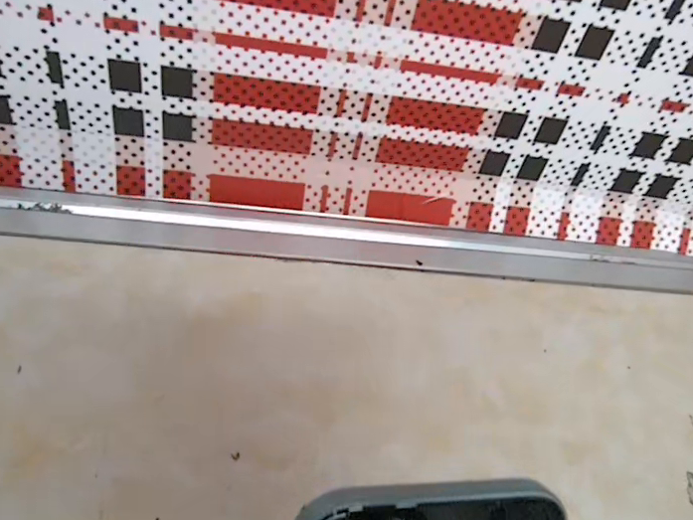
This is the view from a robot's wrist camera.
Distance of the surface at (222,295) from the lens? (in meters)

About 0.409 meters

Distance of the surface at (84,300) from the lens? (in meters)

About 0.389 meters

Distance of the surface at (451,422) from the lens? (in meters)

About 0.380 meters

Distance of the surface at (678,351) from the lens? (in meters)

About 0.450 meters

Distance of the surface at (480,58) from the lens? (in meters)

About 0.430 meters

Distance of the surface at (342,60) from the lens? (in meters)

About 0.424 meters

